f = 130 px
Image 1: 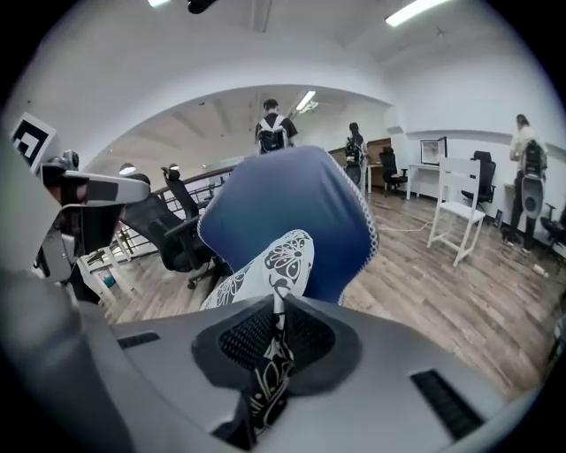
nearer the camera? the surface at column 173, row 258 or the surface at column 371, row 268 The surface at column 173, row 258
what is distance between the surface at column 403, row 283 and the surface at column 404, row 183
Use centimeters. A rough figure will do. About 294 cm
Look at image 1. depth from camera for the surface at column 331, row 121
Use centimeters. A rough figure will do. About 387 cm
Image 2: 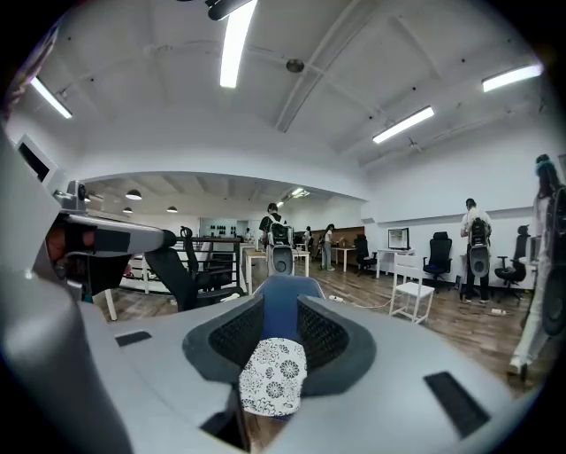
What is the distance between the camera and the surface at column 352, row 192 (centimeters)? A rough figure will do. About 311 cm
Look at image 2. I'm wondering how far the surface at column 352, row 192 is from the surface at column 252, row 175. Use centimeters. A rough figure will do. About 245 cm
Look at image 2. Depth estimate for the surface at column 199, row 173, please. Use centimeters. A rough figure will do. About 195 cm
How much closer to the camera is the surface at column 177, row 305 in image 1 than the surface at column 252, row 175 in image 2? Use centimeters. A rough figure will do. 138 cm
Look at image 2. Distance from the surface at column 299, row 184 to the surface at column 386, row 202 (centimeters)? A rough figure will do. About 240 cm
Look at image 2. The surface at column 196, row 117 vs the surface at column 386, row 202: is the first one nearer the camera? Yes
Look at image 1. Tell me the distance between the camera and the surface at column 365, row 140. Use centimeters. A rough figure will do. About 306 cm
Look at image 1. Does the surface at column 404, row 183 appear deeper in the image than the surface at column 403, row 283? Yes
